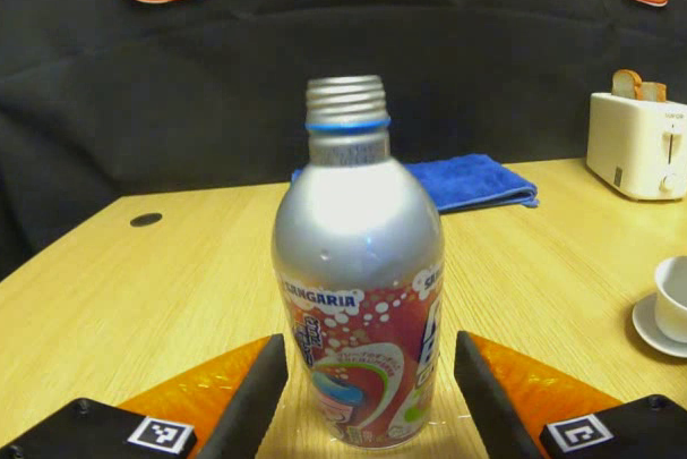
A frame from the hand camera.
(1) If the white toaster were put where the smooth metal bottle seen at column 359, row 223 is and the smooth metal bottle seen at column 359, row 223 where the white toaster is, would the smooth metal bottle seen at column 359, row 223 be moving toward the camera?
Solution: no
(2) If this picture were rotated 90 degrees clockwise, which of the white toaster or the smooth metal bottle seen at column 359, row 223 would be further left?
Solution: the smooth metal bottle
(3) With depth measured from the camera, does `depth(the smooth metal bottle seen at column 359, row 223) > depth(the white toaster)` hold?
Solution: no
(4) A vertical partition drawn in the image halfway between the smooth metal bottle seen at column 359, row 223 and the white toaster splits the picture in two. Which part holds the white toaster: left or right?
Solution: right
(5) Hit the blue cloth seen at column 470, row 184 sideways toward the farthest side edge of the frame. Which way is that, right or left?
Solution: left
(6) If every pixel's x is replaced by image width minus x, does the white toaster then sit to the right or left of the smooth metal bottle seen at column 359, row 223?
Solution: left
